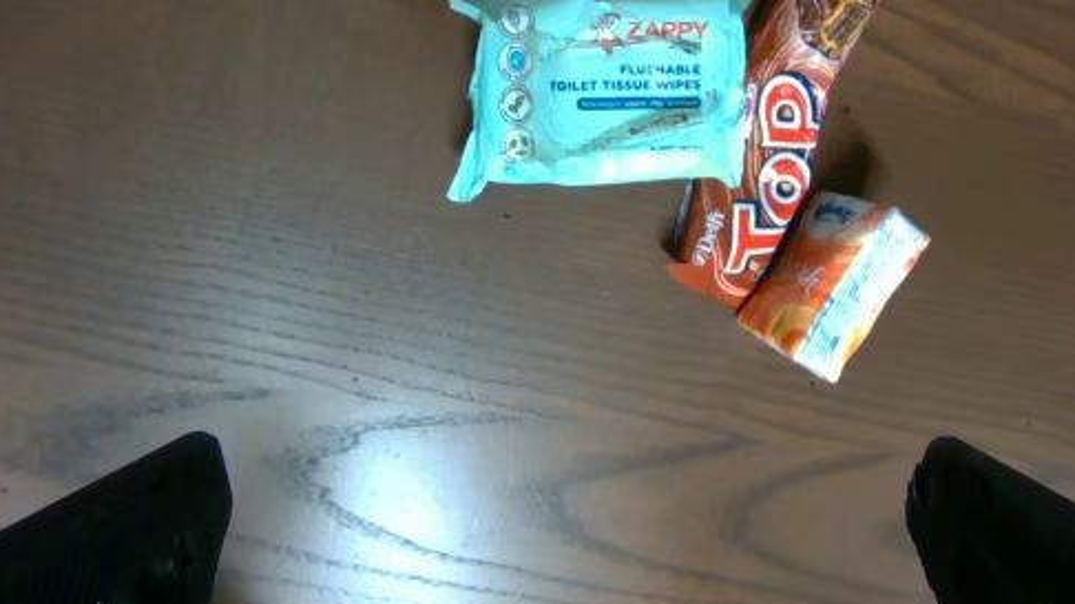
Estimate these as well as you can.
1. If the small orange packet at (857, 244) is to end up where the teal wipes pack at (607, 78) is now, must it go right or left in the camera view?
left
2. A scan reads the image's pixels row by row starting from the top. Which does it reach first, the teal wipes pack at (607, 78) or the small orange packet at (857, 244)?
the teal wipes pack
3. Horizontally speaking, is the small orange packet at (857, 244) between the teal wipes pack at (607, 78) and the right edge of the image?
yes
